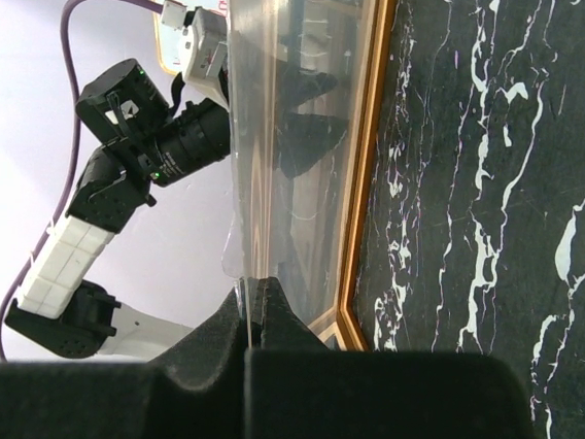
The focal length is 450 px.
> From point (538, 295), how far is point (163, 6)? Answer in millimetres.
about 356 mm
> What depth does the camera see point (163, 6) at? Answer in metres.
about 0.380 m
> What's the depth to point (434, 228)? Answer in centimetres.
about 29.4 cm
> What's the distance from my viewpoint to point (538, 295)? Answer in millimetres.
about 198 mm
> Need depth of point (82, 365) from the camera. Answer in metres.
about 0.033 m
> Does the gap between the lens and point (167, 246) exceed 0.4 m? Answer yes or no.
yes
